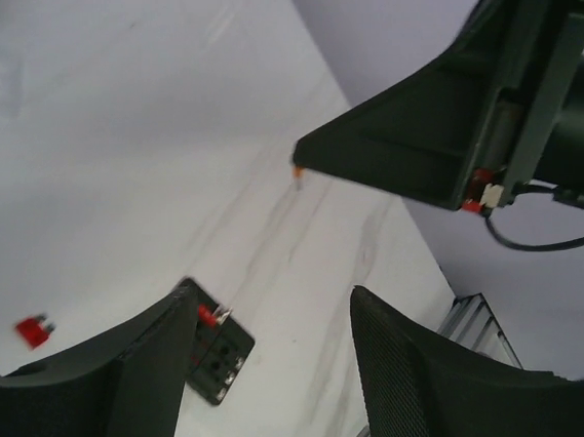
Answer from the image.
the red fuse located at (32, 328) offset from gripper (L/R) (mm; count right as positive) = -150
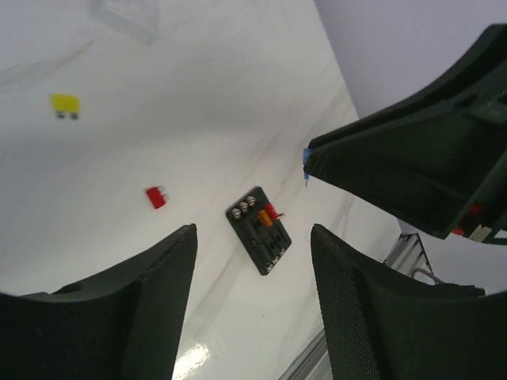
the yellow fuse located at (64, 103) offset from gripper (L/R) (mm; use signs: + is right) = -148
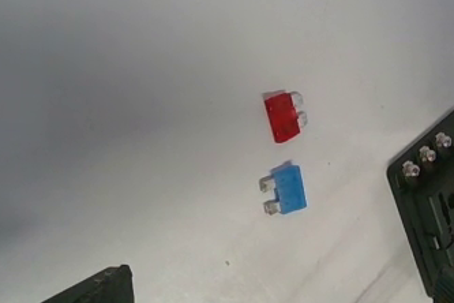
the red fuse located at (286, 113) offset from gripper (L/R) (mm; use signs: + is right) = +8
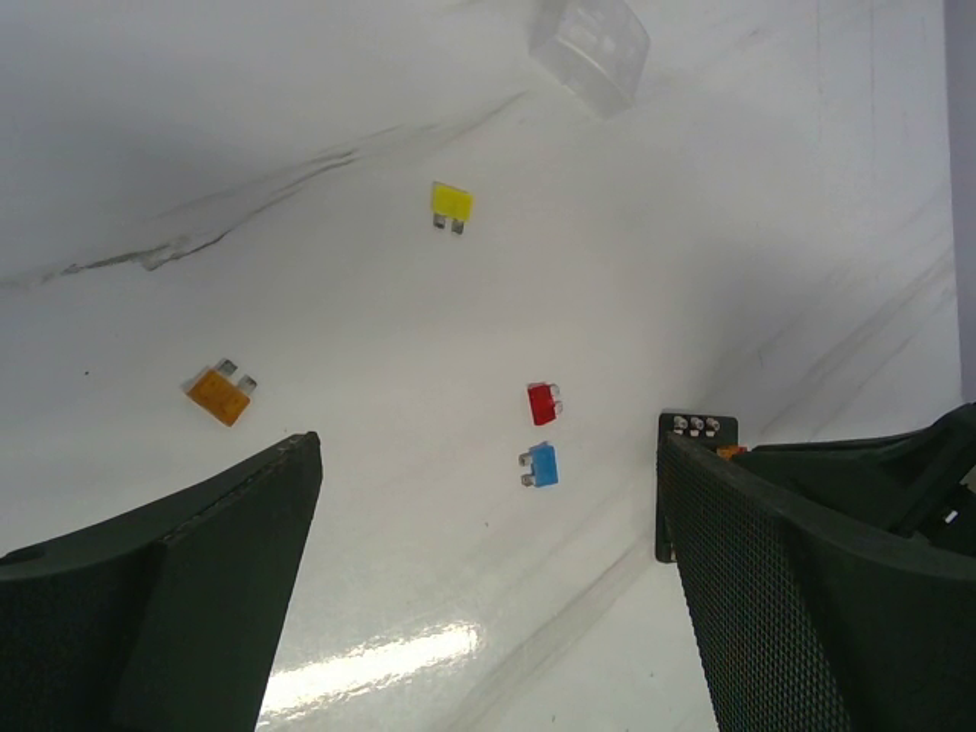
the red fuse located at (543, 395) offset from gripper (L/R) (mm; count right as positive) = +34
